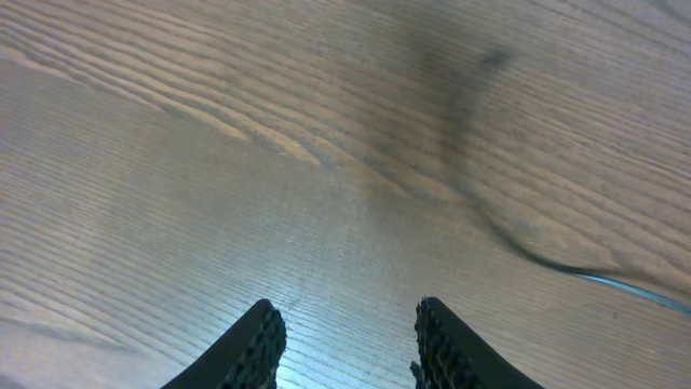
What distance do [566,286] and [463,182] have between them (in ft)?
0.37

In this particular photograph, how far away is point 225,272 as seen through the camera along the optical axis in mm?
270

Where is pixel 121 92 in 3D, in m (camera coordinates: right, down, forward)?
(-0.186, -0.084, 0.285)

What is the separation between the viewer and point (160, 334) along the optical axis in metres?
0.27

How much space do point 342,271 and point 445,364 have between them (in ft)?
0.65

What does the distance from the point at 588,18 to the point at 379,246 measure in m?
0.26

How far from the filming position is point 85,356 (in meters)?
0.26

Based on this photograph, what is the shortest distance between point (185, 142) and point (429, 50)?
0.702 feet

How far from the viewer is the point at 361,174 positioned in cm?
28.0

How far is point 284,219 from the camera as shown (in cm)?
27.5

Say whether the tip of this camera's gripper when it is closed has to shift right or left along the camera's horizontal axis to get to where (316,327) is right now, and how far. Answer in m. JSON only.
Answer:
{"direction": "left", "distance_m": 0.023}

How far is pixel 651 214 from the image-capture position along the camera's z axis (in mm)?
278

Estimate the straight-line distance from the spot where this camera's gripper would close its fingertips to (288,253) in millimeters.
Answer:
183

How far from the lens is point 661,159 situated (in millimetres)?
283

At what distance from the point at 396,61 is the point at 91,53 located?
254 millimetres

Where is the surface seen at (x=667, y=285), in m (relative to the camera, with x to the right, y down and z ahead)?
(0.250, 0.071, 0.271)

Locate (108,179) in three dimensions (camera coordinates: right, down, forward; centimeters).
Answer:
(-19.2, -1.2, 27.7)

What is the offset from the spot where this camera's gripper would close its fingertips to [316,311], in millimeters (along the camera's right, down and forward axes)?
(-23, 56, 172)

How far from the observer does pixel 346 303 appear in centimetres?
26.9

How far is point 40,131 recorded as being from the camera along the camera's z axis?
28.2 cm

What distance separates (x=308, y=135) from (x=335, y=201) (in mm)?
58

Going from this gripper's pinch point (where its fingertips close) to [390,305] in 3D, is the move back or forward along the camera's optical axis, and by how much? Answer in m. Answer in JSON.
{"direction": "forward", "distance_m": 0.173}
